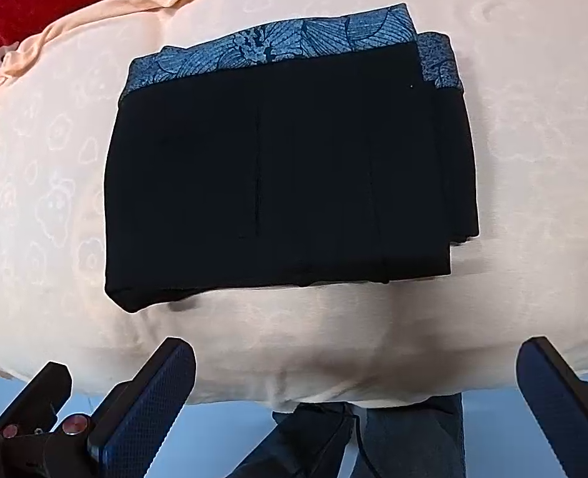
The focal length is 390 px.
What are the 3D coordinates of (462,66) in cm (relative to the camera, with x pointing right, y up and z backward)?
(14.6, 15.5, -29.6)

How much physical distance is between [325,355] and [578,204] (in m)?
0.257

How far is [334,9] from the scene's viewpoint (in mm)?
337

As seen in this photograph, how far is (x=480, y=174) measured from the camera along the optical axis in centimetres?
28.5

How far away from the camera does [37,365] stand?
1.392ft

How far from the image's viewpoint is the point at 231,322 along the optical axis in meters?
0.341

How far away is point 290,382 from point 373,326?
0.101 metres

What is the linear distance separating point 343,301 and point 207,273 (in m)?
0.116

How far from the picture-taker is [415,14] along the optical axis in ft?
1.027

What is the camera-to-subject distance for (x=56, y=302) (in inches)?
15.56

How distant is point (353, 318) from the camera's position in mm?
312

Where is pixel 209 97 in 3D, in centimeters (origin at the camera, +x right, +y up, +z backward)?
(-6.4, 10.1, -26.4)

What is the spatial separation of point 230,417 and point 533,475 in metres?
0.782

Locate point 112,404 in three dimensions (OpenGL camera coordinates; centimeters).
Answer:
(-4.9, -4.3, -8.7)

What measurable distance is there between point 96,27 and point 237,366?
0.480 meters

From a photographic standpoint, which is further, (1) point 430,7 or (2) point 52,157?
(2) point 52,157

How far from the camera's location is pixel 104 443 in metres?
0.072

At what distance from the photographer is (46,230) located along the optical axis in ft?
1.324

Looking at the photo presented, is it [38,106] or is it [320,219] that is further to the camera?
[38,106]

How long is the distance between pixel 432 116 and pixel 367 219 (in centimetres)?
8.0

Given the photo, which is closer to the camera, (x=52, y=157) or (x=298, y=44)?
(x=298, y=44)
